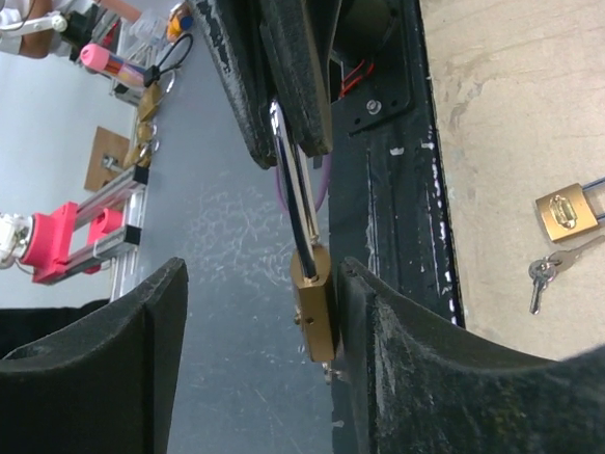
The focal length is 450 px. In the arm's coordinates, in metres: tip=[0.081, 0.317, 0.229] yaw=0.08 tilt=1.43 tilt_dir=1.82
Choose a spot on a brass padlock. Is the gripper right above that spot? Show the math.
Brass padlock: pixel (569, 218)
Spot straight below the gripper: (528, 343)
Gap right in the picture ≈ 0.043 m
Gap up in the picture ≈ 0.066 m
Picture right, in the arm's axes = (cos(yaw), sin(yaw)) = (cos(0.08), sin(0.08)) = (0.997, 0.080)
Picture up, in the arm's axes = (-sin(yaw), cos(yaw)) = (-0.080, 0.997)
Move = gap right × picture right + gap up × picture up = 0.043 × (0.997, 0.080) + 0.066 × (-0.080, 0.997) = (0.038, 0.069) m
Goal = tip + move = (0.081, 0.317) + (0.038, 0.069) = (0.119, 0.386) m
Length of the move = √(0.038² + 0.069²) = 0.079 m
Lined up (within 0.02 m)? 0.079 ≥ 0.02, so no
